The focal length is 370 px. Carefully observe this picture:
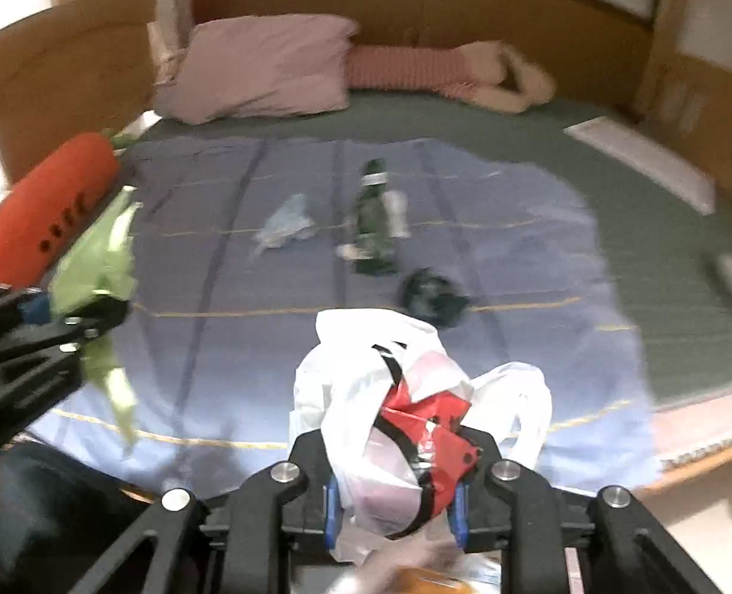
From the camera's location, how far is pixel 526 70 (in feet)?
3.071

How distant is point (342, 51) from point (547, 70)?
0.884 metres

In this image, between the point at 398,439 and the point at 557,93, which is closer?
the point at 398,439

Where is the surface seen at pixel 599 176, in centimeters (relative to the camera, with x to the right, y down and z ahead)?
(52.4, -28.3, 68.8)

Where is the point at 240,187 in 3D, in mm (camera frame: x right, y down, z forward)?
(-216, -186, 584)

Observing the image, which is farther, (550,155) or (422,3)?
(422,3)

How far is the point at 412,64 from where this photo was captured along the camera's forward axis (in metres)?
0.960

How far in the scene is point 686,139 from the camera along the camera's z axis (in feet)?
3.044

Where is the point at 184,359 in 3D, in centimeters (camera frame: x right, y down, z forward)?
(-19.1, 6.3, 35.1)

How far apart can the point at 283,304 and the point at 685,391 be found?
1.647 feet

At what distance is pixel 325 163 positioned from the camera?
0.641 meters

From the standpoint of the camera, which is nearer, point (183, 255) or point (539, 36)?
point (183, 255)

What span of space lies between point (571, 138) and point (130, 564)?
1.119 metres

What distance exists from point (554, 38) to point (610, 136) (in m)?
0.563

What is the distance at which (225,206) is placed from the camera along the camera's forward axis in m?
0.546

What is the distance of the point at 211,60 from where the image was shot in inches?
31.53

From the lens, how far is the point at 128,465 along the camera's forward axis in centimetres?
26.7

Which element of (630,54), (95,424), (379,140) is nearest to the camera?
(95,424)

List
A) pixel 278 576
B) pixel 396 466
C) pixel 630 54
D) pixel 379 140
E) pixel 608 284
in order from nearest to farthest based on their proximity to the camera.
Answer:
pixel 278 576 < pixel 396 466 < pixel 608 284 < pixel 379 140 < pixel 630 54

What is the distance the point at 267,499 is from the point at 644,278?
0.595 meters

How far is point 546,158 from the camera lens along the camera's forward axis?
72.2 centimetres

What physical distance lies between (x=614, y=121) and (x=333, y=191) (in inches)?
47.99

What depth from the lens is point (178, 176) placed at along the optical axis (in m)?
0.622
